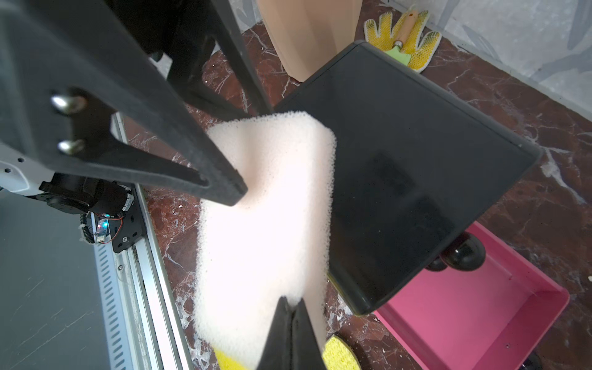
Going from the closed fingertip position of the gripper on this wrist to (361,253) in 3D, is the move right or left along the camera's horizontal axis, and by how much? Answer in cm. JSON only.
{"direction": "right", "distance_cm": 5.4}

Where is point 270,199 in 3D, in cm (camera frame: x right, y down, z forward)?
(-0.9, 0.5, 9.8)

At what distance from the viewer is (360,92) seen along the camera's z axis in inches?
8.02

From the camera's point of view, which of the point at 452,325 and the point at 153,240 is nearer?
the point at 452,325

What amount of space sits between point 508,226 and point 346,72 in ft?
1.03

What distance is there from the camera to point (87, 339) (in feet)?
1.22

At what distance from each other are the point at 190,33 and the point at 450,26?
1.877 ft

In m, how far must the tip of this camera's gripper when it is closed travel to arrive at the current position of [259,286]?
0.02

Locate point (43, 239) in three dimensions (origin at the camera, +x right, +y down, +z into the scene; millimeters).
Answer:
(-563, 112, 475)

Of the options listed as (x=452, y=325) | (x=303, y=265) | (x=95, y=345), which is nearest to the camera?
(x=303, y=265)

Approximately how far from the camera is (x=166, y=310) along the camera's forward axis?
361mm

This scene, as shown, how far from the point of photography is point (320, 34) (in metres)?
0.35

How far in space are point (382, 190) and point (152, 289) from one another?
0.42 m

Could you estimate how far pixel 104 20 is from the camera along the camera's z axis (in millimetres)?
57

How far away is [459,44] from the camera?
42.4 centimetres

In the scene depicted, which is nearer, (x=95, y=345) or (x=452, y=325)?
(x=452, y=325)

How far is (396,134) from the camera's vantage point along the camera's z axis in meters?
0.18

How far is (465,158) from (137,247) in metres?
0.53

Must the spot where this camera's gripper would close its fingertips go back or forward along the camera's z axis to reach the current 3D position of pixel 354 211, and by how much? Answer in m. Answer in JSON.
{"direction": "forward", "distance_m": 0.073}

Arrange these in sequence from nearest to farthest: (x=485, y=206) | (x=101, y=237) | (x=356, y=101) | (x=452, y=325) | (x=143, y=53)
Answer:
(x=143, y=53)
(x=485, y=206)
(x=356, y=101)
(x=452, y=325)
(x=101, y=237)

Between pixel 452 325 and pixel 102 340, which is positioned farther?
pixel 102 340

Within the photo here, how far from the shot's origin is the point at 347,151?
18.6cm

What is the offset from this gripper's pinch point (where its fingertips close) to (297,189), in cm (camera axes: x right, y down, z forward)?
(0.3, -4.9, 0.0)

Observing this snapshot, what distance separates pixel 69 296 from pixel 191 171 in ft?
1.79

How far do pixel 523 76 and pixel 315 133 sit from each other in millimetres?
521

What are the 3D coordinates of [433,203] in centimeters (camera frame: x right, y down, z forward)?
(10.9, 1.2, 15.6)

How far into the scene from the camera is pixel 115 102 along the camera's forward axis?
0.06m
